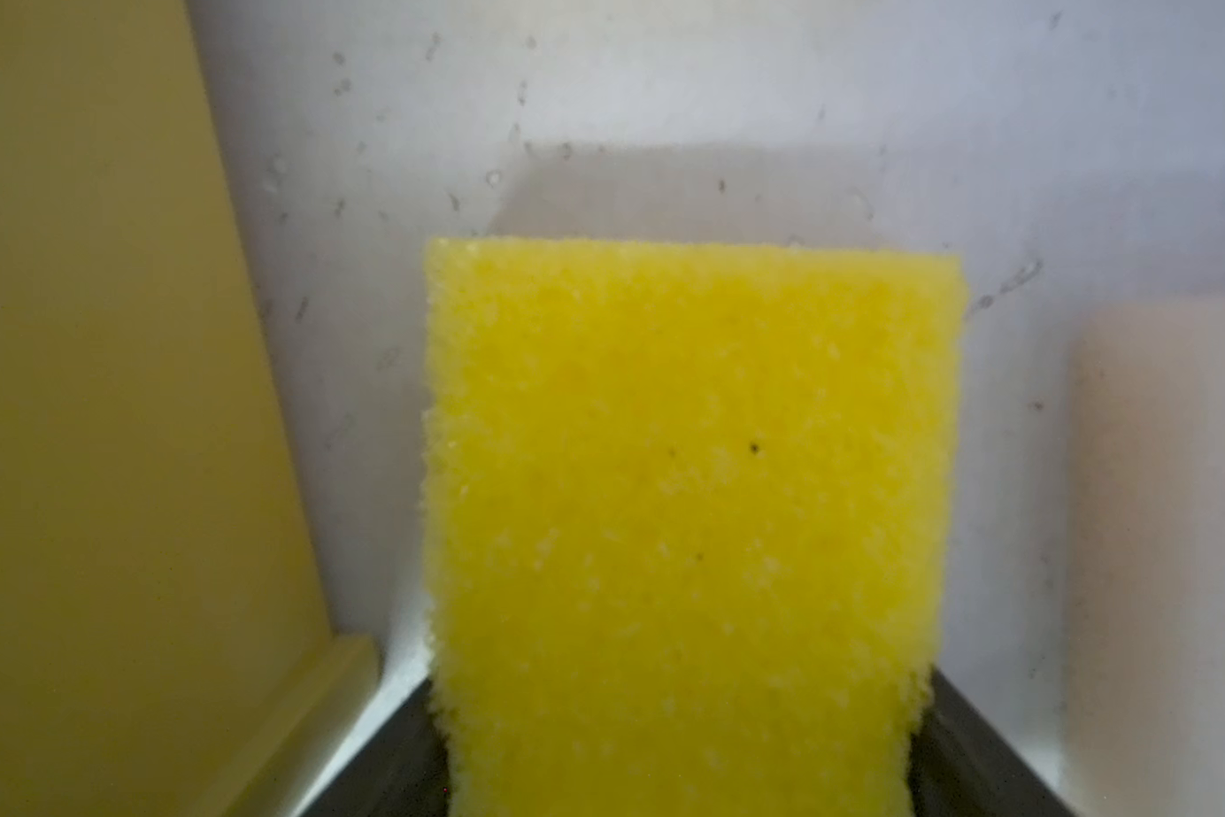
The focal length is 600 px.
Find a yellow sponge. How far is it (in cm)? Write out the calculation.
Pixel: (693, 417)
Edge pixels: (427, 565), (942, 571)
Size in the image = sqrt((942 - 427)^2 + (571 - 565)^2) = 515 px
Actual size: about 6.8 cm
Depth = focal length * actual size / size in the image = 600 * 6.8 / 515 = 7.9 cm
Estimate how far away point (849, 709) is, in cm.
7.8
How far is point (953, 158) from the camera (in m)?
0.091
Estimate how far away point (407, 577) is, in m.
0.105
